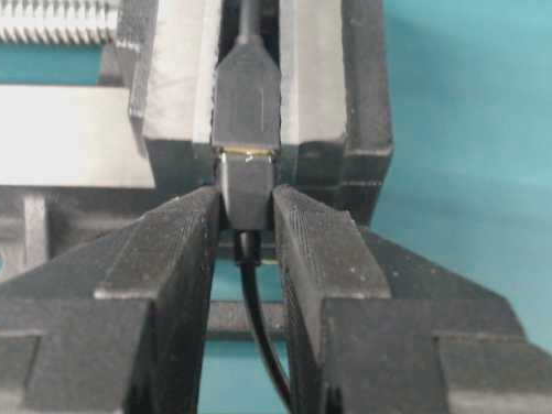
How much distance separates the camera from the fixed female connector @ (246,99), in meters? Maybe 0.183 m.
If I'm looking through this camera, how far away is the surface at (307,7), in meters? 0.202 m, roughly.
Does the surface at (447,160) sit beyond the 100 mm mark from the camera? yes
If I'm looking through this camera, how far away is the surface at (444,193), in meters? The depth is 0.240 m.
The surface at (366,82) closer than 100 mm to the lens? no
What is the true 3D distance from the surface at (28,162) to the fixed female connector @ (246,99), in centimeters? Approximately 6.9 cm.
